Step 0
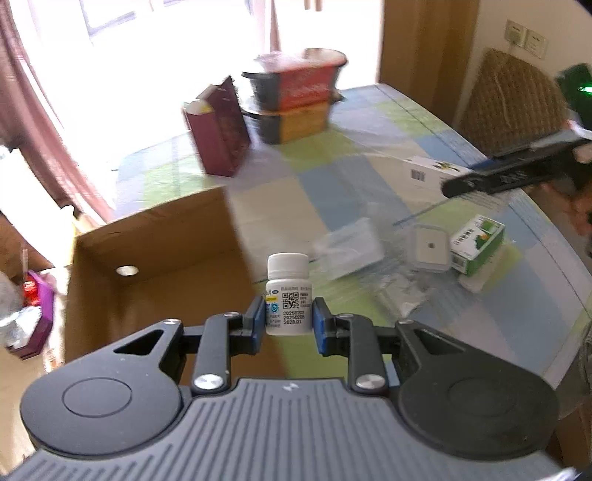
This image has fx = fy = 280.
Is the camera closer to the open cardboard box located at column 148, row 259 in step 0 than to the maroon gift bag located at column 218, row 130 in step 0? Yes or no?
Yes
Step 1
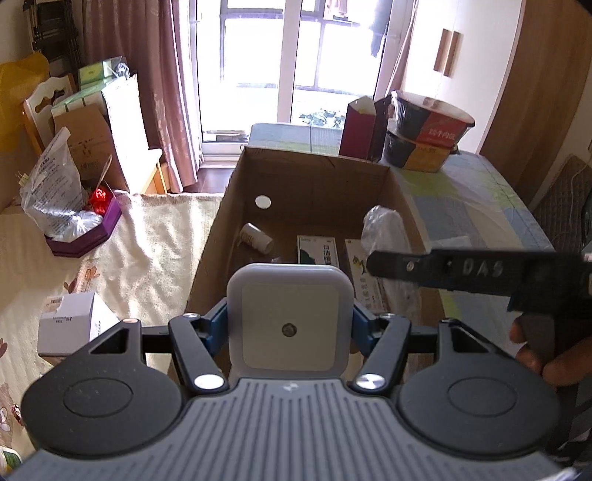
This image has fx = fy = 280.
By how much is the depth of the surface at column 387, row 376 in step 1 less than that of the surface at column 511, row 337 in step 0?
219 mm
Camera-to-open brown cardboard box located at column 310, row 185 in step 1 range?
398 mm
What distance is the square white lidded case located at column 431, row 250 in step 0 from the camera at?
329 mm
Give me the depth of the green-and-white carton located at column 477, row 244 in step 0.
326 mm
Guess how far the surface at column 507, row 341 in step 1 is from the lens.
313 mm
